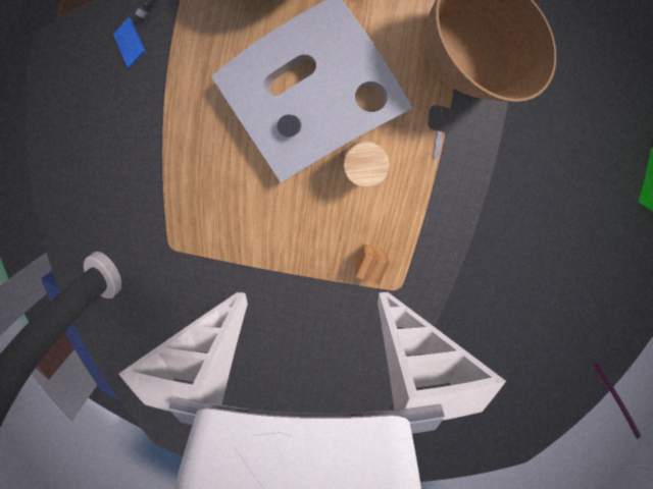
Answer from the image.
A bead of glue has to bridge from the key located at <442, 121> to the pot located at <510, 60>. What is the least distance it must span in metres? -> 0.022
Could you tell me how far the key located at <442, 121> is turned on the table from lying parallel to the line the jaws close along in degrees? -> 85
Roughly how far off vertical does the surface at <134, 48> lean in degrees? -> 90
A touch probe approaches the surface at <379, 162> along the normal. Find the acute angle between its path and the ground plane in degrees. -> 90
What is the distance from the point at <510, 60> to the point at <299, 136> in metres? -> 0.247
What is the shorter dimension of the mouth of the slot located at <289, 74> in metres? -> 0.024
